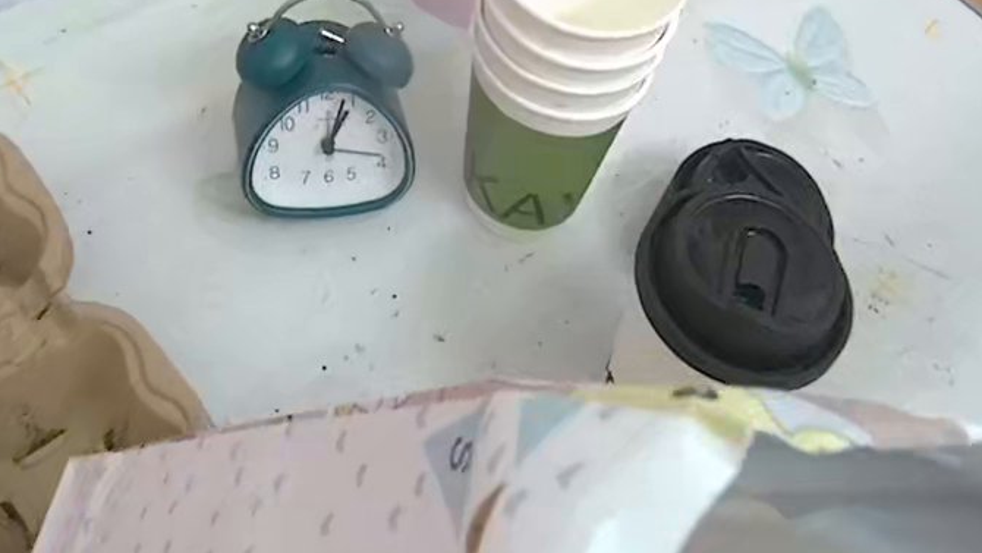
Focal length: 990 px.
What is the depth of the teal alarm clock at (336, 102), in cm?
46.8
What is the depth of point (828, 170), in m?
0.599
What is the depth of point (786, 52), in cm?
65.4
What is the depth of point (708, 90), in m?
0.620
